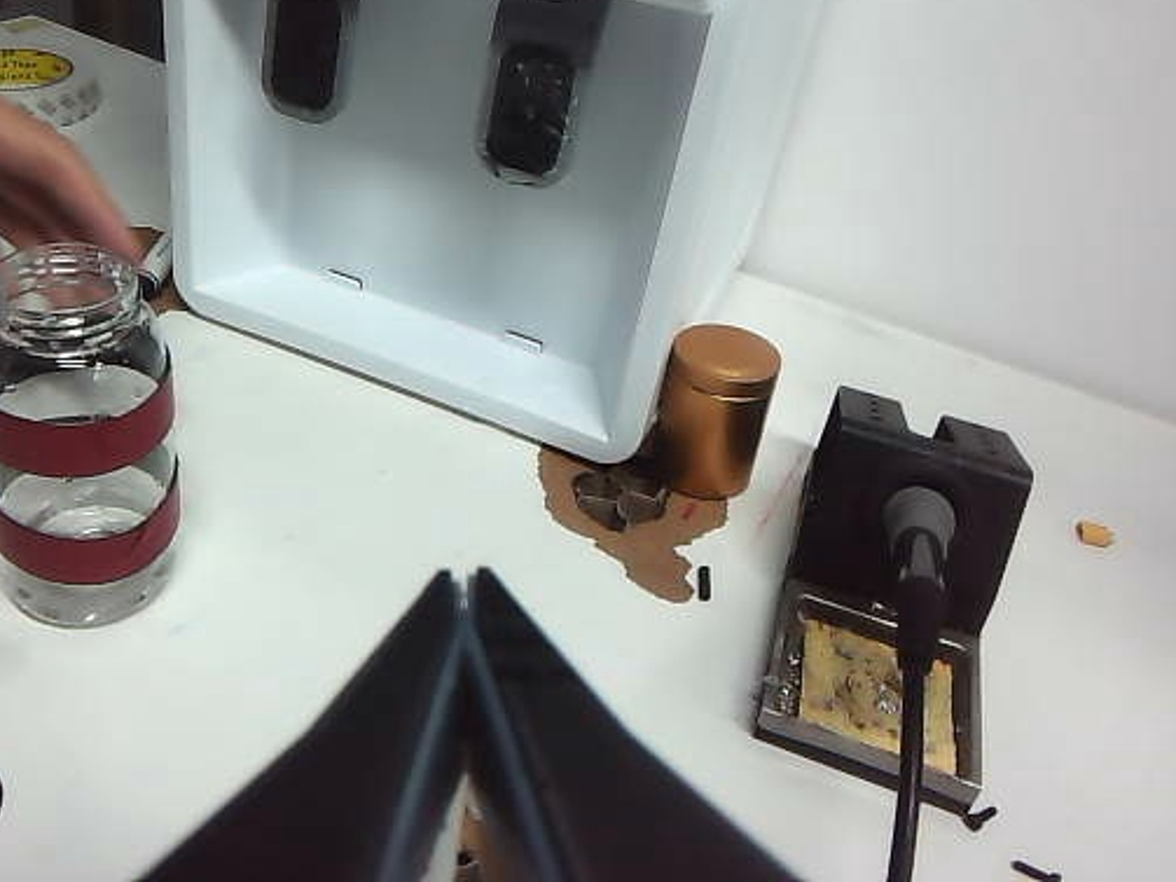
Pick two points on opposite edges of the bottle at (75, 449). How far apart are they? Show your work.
True size ≈ 13.3 cm
Edge pixels: (56, 245), (93, 625)
Apparent size = √((93 - 56)² + (625 - 245)²) = 382 px
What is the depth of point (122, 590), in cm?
37.1
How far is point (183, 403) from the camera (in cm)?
48.3
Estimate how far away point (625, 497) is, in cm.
45.7
